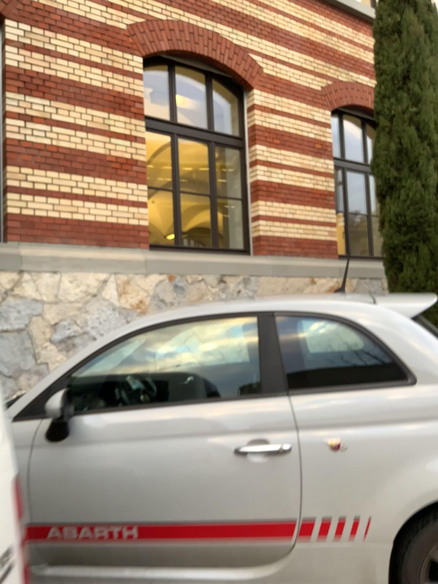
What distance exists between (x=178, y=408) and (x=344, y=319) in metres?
0.86

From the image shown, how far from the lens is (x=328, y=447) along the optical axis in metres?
2.02

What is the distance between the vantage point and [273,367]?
2.37 meters

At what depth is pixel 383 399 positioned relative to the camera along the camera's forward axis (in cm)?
206

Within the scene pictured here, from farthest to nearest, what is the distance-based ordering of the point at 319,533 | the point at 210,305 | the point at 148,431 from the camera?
the point at 210,305 > the point at 148,431 > the point at 319,533

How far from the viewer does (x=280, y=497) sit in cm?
202

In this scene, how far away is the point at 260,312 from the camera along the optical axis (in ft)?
7.56

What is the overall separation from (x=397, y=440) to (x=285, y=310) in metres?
0.72

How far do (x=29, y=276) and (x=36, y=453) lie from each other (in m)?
2.95

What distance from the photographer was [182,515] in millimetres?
2086

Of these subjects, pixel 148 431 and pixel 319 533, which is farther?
pixel 148 431

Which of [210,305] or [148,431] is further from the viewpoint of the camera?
[210,305]

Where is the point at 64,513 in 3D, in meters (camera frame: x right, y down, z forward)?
(-0.69, 1.02, 2.19)

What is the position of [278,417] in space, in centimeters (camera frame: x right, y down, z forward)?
(26, 56, 210)

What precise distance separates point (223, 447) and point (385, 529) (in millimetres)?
712

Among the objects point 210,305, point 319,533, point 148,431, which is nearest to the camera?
point 319,533

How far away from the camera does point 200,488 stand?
2.08 meters

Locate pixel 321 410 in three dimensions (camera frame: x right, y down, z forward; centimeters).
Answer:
(44, 53, 208)

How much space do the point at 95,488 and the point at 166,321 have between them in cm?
81

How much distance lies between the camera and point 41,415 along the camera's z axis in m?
2.35

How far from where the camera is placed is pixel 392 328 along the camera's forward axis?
2.19 metres

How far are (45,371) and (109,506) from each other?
2987 millimetres
